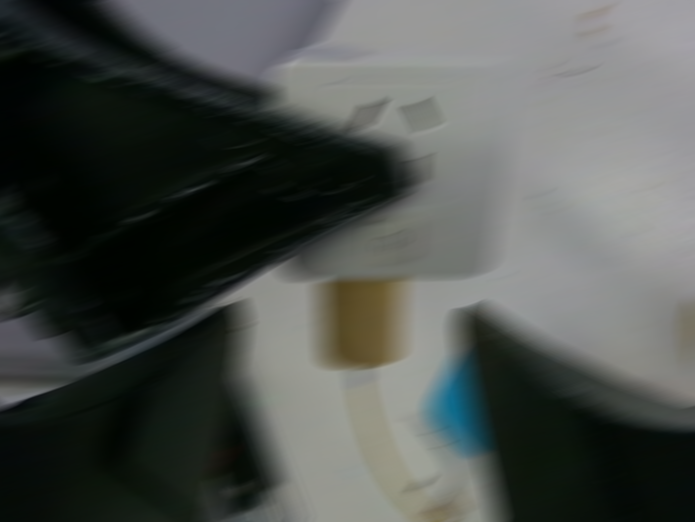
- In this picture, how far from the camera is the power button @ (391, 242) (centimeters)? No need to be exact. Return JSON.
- {"estimate_cm": 13}
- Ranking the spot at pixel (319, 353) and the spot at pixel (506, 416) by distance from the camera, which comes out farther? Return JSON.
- {"estimate": "spot at pixel (319, 353)"}
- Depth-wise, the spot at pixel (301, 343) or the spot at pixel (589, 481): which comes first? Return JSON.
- {"estimate": "spot at pixel (589, 481)"}
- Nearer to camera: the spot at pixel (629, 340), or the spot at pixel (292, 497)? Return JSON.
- {"estimate": "spot at pixel (629, 340)"}
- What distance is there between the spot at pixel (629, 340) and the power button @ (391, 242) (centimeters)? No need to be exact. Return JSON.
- {"estimate_cm": 22}
